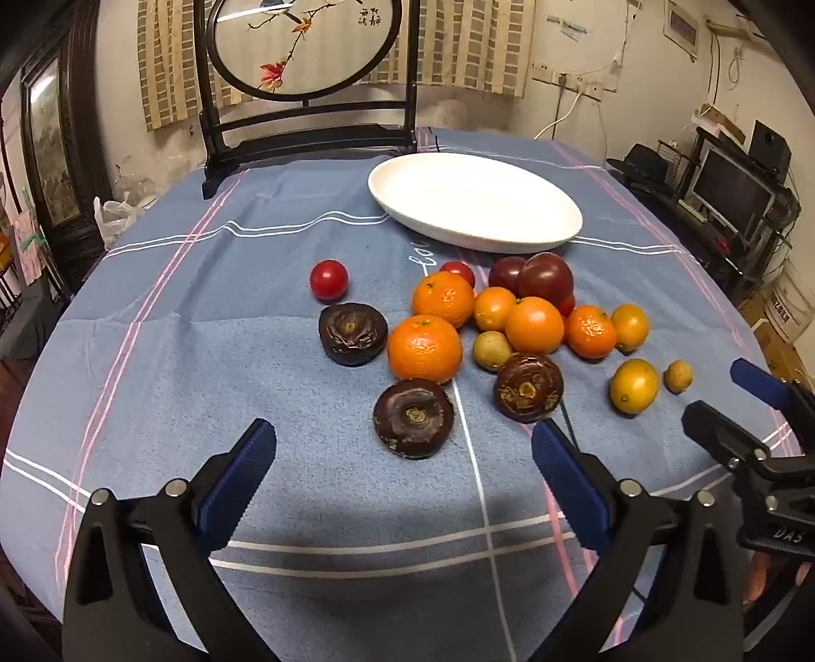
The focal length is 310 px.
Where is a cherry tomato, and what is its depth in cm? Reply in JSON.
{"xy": [329, 276], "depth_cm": 23.0}
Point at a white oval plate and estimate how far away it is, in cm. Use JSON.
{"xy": [465, 200], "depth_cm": 36.3}
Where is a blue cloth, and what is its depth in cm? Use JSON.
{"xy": [360, 552], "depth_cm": 12.8}
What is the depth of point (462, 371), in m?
0.203
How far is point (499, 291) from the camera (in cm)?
21.1
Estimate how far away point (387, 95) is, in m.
0.894
